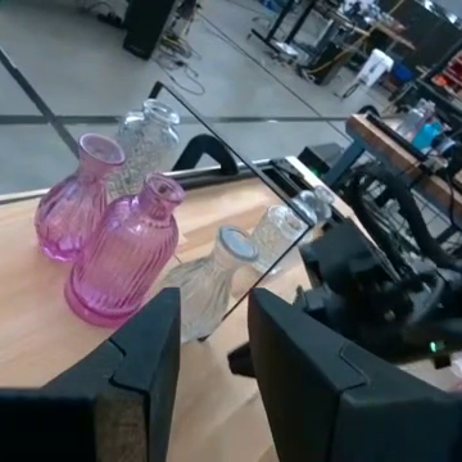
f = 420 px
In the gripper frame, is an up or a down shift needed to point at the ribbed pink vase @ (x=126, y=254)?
down
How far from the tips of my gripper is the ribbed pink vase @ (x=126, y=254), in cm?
20.0
